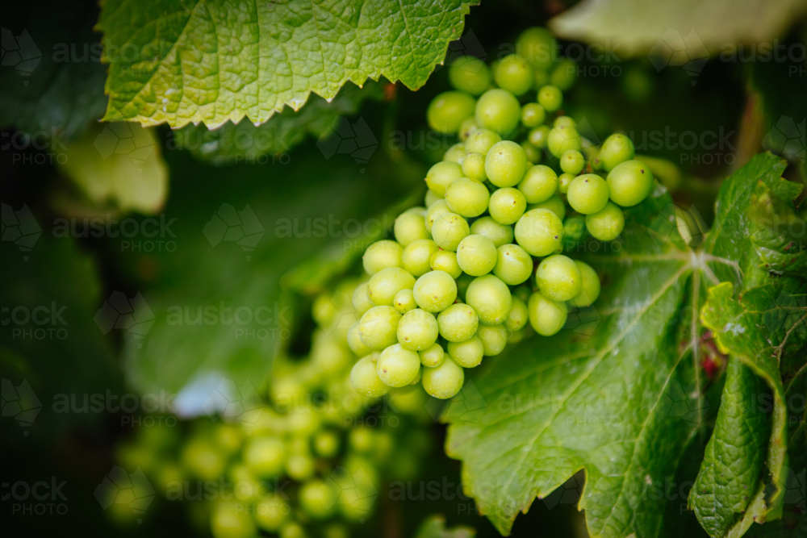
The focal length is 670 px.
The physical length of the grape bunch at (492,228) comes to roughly 10.3 cm.
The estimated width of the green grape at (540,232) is 1.3 cm.
